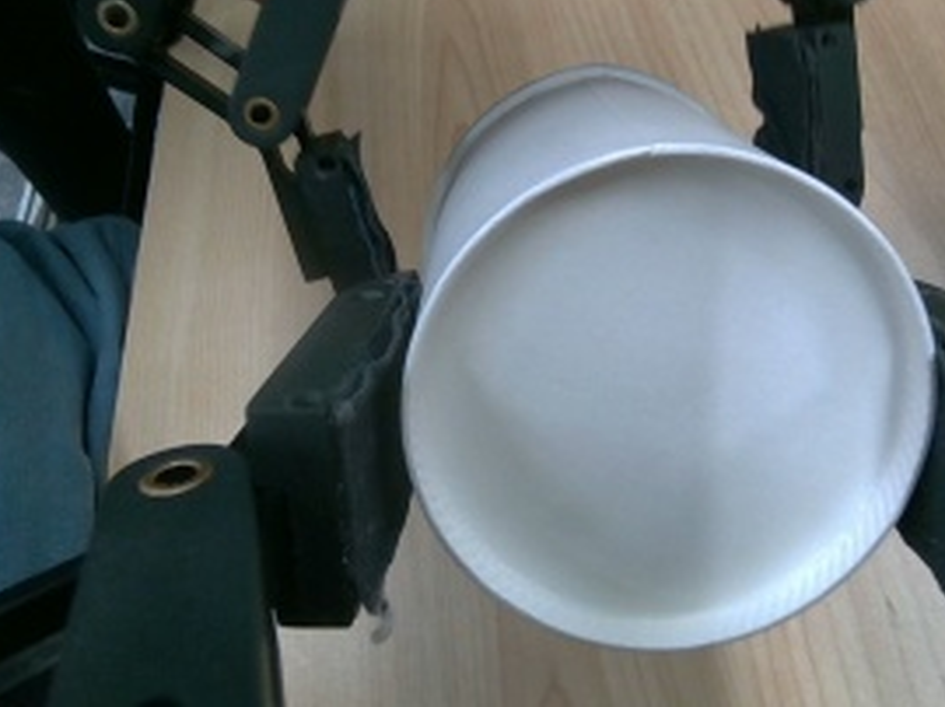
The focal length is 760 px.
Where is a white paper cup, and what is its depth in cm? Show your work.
Pixel: (666, 386)
Endpoints: (504, 600), (784, 169)
Size in the image = √((784 − 504)² + (600 − 169)²) = 514 px
True size ≈ 5.2 cm
Distance = focal length × true size / size in the image = 760 × 5.2 / 514 = 7.7 cm
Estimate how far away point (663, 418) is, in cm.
7.9
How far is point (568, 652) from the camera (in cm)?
18.1
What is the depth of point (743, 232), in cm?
7.5
